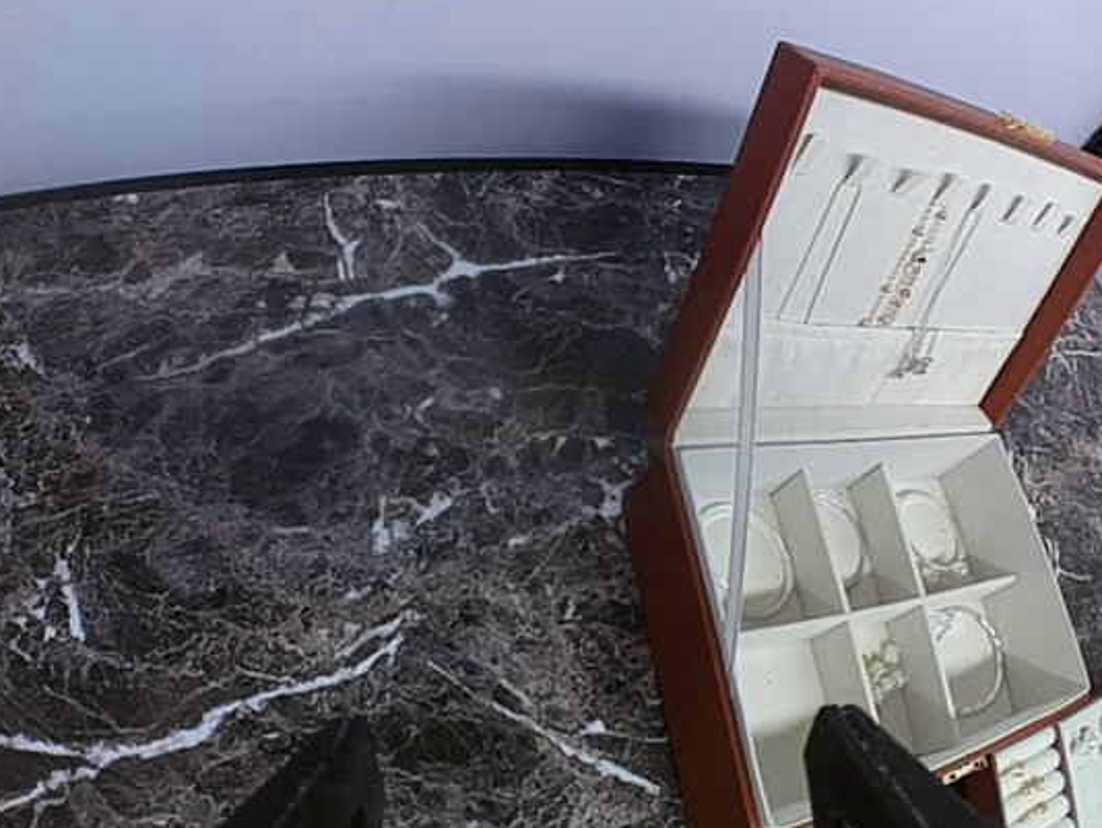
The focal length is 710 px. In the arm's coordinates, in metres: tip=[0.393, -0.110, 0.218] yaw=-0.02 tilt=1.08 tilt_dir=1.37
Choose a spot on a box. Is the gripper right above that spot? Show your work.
Box: at (909, 240)
Going straight down, the gripper lands at: (441, 797)
Gap right in the picture ≈ 0.162 m
Gap up in the picture ≈ 0.203 m
Picture right, in the arm's axes = (cos(yaw), sin(yaw)) = (cos(-0.02), sin(-0.02)) = (1.000, -0.020)
Picture up, in the arm's axes = (-sin(yaw), cos(yaw)) = (0.020, 1.000)
Move = gap right × picture right + gap up × picture up = 0.162 × (1.000, -0.020) + 0.203 × (0.020, 1.000) = (0.166, 0.200) m
New position = tip + move = (0.393, -0.110) + (0.166, 0.200) = (0.559, 0.090) m
Distance to move = √(0.166² + 0.200²) = 0.260 m
Lined up (within 0.02 m)? 0.260 ≥ 0.02, so no
